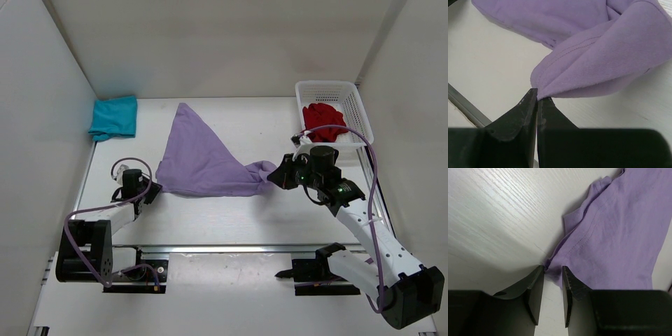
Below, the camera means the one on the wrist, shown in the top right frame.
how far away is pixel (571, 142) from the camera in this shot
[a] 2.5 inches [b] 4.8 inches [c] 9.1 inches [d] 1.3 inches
[d]
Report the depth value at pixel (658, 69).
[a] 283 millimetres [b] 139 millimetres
[a]
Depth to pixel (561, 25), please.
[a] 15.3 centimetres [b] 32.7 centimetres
[b]
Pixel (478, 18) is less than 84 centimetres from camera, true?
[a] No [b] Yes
[b]
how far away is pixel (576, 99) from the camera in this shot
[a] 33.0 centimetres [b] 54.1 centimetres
[a]
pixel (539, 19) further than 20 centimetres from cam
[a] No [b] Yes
[b]
